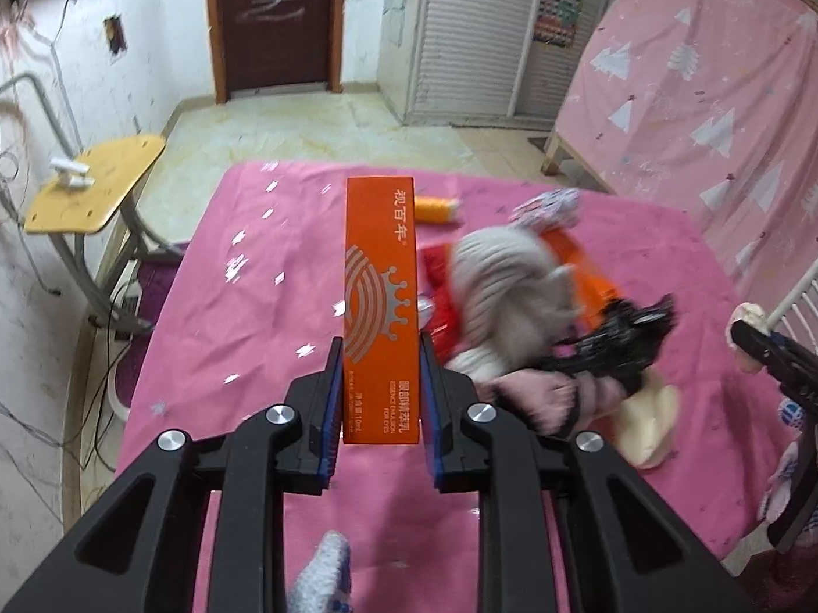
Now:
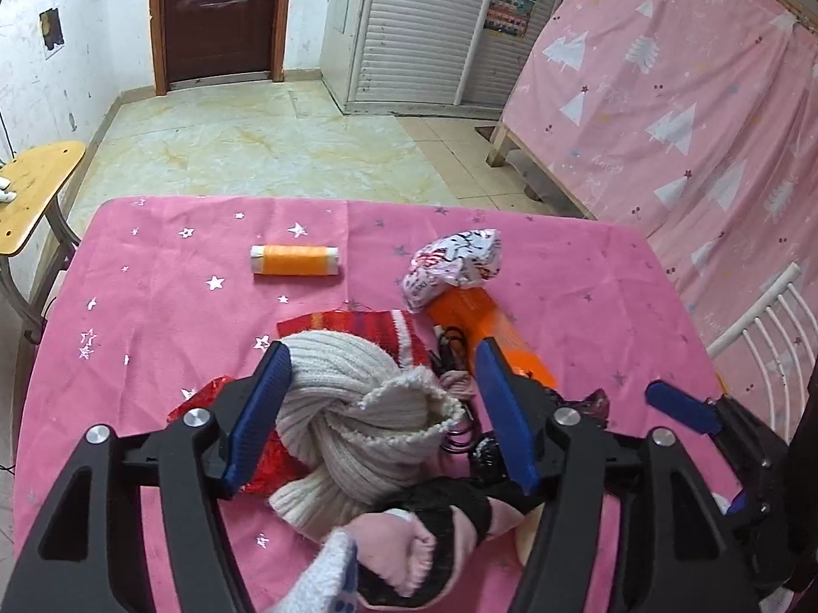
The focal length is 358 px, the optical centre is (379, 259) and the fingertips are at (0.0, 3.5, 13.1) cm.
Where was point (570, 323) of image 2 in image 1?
[634, 272]
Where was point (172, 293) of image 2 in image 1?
[319, 233]
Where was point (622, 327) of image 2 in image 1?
[675, 281]
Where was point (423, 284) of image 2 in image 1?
[527, 224]
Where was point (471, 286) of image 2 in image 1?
[562, 229]
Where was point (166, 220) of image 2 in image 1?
[301, 179]
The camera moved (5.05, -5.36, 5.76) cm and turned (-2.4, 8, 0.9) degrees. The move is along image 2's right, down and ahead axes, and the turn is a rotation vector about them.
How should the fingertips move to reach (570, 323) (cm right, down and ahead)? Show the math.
Match in image 1: (634, 272)
Lens distortion: too large to triangulate
Depth ≈ 24.9 cm
Right of the camera ≈ 14.9 cm
Down from the camera ≈ 5.1 cm
Offset = (right, down, depth) - fingertips = (14.9, 5.1, 24.9) - (0.0, 3.5, 13.1) = (14.9, 1.6, 11.8) cm
Between the fingers? no
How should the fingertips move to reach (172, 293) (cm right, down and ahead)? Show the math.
Match in image 1: (319, 233)
Lens distortion: too large to triangulate
Depth ≈ 20.4 cm
Right of the camera ≈ -13.5 cm
Down from the camera ≈ 2.2 cm
Offset = (right, down, depth) - fingertips = (-13.5, 2.2, 20.4) - (0.0, 3.5, 13.1) = (-13.5, -1.3, 7.3) cm
Between the fingers? no
